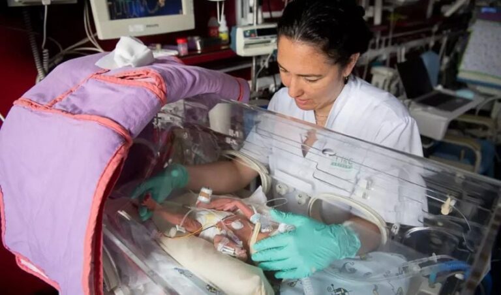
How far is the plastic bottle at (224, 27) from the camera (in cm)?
192.7
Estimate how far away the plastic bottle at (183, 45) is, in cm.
168.8
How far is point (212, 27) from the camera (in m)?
1.94
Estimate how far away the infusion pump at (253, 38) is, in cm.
190.6
